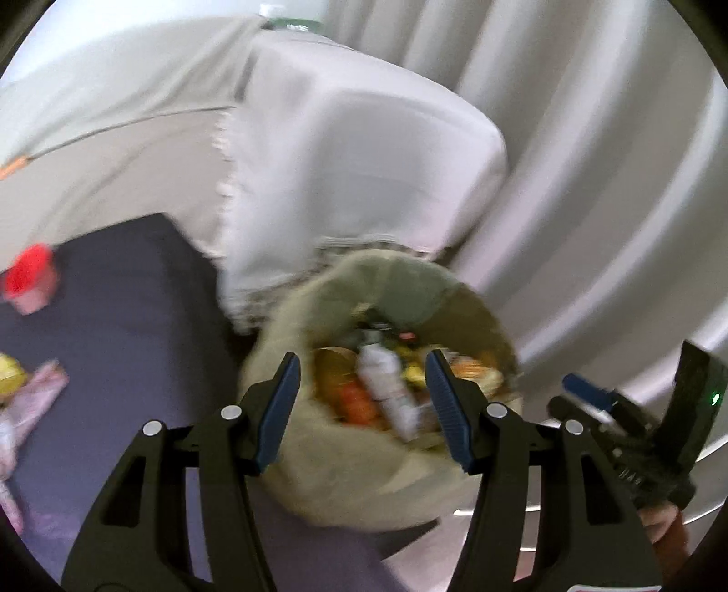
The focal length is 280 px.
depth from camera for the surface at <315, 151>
around 223 mm
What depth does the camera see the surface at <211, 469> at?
around 50 mm
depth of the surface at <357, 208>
around 317 mm
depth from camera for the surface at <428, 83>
around 306 mm
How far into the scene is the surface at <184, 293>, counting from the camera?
around 203 mm
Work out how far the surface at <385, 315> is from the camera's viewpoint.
around 318 mm
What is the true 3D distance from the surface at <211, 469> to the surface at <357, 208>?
around 303 mm
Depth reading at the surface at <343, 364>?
around 220 mm
